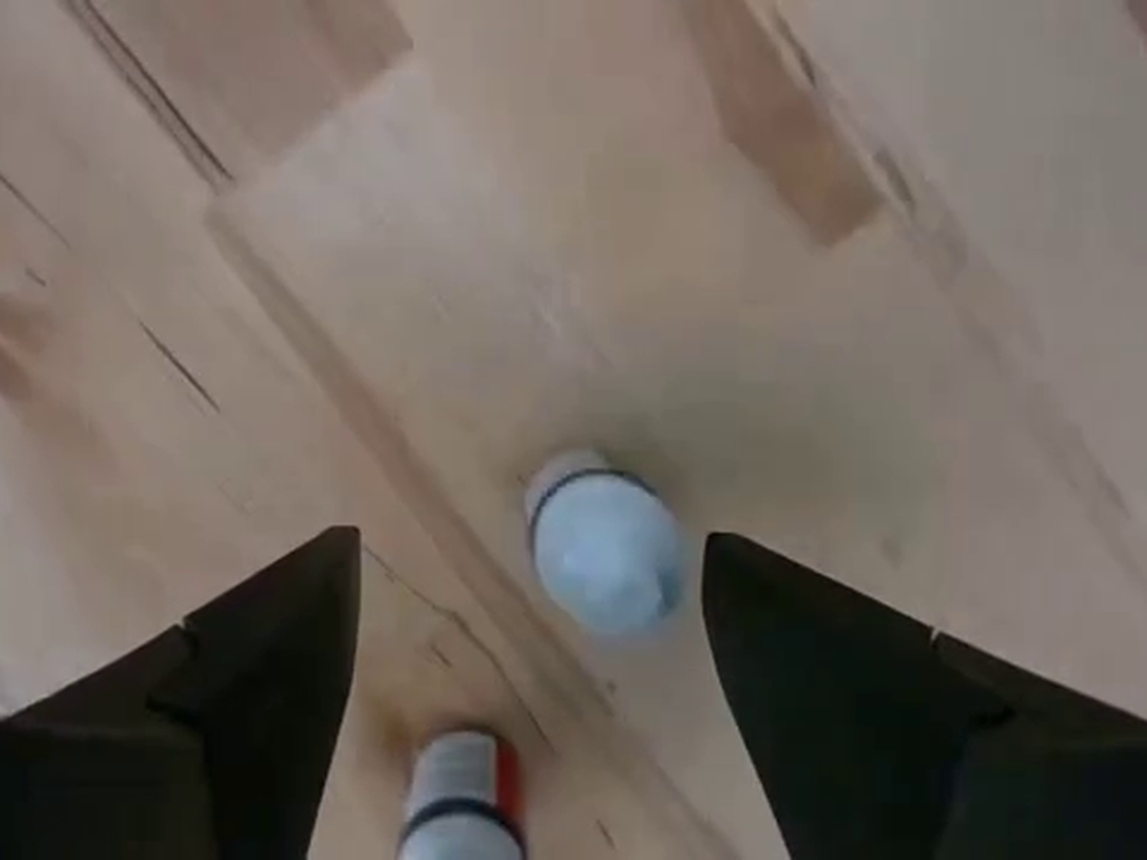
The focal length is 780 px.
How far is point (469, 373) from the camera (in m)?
0.12
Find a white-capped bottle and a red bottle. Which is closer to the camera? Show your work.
White-capped bottle: at (608, 543), depth ≈ 8.1 cm
Red bottle: at (452, 796), depth ≈ 11.1 cm
Compare the depths: 8.1 < 11.1
Closer: white-capped bottle
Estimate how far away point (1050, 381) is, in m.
0.12
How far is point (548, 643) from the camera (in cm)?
12.8
